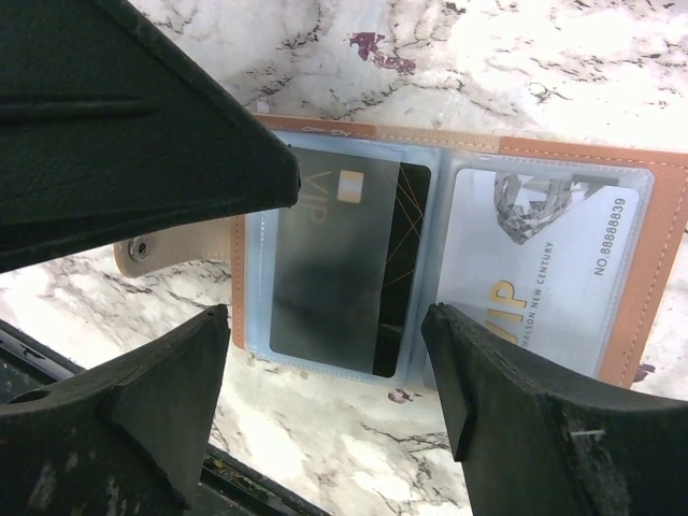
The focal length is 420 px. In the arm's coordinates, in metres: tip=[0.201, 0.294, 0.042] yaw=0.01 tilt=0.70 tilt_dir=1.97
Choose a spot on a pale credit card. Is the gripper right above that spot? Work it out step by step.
Pale credit card: pixel (535, 252)
Where the gripper would land: (348, 299)
Gap right in the picture ≈ 0.067 m
Gap up in the picture ≈ 0.022 m
Picture right, in the arm's axes = (cos(yaw), sin(yaw)) = (cos(0.01), sin(0.01)) = (1.000, 0.010)
Picture up, in the arm's axes = (-sin(yaw), cos(yaw)) = (-0.010, 1.000)
Move = gap right × picture right + gap up × picture up = 0.067 × (1.000, 0.010) + 0.022 × (-0.010, 1.000) = (0.067, 0.023) m
New position = tip + move = (0.201, 0.294) + (0.067, 0.023) = (0.268, 0.317) m
Length of the move = √(0.067² + 0.023²) = 0.071 m
Lined up (within 0.02 m)? 0.071 ≥ 0.02, so no
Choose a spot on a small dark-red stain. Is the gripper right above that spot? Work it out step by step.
Small dark-red stain: pixel (367, 42)
Where the gripper would land: (348, 299)
Gap right in the picture ≈ 0.008 m
Gap up in the picture ≈ 0.094 m
Picture right, in the arm's axes = (cos(yaw), sin(yaw)) = (cos(0.01), sin(0.01)) = (1.000, 0.010)
Picture up, in the arm's axes = (-sin(yaw), cos(yaw)) = (-0.010, 1.000)
Move = gap right × picture right + gap up × picture up = 0.008 × (1.000, 0.010) + 0.094 × (-0.010, 1.000) = (0.007, 0.094) m
New position = tip + move = (0.201, 0.294) + (0.007, 0.094) = (0.208, 0.388) m
Length of the move = √(0.007² + 0.094²) = 0.094 m
Lined up (within 0.02 m)? 0.094 ≥ 0.02, so no
